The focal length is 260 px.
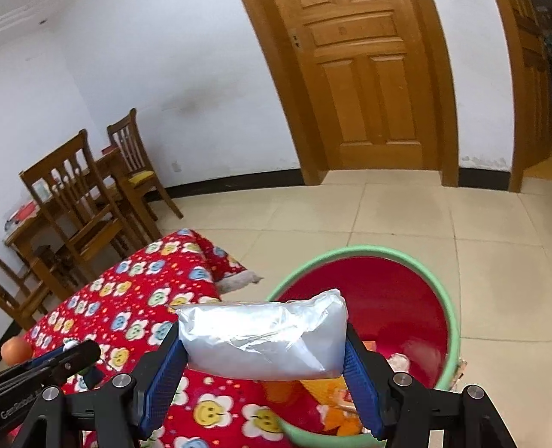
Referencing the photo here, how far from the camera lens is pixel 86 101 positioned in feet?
6.570

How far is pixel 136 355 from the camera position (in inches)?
10.07

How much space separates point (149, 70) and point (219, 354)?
7.007 ft

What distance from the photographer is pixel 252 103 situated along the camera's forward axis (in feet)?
5.021

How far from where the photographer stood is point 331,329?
94 mm

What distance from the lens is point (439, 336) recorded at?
0.237m

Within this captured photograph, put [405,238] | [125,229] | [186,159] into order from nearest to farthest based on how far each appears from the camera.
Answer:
[405,238]
[125,229]
[186,159]

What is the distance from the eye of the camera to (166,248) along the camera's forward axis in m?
0.447

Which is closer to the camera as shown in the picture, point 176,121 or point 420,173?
point 420,173

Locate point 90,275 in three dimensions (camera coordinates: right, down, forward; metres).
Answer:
(-0.944, 0.232, 1.098)

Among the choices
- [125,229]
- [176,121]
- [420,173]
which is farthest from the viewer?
[176,121]

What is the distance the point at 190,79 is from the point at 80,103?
154.6 centimetres

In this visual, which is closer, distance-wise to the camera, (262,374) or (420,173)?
(262,374)

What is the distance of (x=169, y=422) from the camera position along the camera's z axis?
176 mm

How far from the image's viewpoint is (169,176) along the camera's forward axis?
2238mm

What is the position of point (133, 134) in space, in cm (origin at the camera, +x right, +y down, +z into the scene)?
(-95.5, -64.0, 155.8)

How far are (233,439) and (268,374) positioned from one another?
12.6cm

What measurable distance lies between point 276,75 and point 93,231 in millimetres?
1323

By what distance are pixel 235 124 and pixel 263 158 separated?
0.302m

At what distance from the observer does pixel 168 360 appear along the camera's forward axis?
8.0cm

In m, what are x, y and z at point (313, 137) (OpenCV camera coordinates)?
(0.238, -0.555, 1.631)

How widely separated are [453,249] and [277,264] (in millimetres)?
787

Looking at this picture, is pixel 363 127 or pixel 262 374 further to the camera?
pixel 363 127
